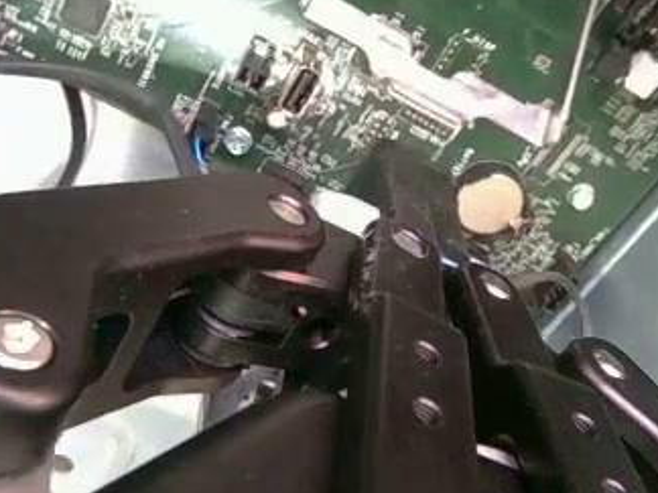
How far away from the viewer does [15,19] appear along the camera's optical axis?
0.698 feet

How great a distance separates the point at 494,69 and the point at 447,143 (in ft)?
0.081

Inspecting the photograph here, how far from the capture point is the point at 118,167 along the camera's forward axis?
0.826ft

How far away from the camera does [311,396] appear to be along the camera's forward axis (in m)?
0.090

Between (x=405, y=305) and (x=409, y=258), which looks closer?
(x=405, y=305)

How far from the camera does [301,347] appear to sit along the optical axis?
0.119 meters

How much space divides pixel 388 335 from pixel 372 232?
37mm

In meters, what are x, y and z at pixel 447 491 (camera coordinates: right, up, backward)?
(0.011, -0.023, -0.075)

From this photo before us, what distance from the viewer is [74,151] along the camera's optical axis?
234mm

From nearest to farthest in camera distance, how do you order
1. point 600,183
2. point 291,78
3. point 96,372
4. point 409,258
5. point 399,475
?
point 399,475 < point 96,372 < point 409,258 < point 291,78 < point 600,183

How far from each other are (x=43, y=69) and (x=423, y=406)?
164 millimetres

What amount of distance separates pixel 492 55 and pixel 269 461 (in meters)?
0.162

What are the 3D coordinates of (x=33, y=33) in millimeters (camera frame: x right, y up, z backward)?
(-79, 57, -215)

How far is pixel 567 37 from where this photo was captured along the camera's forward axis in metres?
0.211

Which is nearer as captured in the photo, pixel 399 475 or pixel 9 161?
pixel 399 475

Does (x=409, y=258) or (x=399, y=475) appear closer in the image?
(x=399, y=475)

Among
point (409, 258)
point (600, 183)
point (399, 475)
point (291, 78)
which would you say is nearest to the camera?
point (399, 475)

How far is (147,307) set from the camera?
101 millimetres

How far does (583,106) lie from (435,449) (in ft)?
0.540

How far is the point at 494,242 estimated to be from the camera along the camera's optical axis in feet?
0.807

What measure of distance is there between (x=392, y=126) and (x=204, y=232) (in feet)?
0.433

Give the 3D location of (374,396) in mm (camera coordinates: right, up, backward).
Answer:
(5, -16, -84)

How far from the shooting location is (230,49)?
0.708 feet
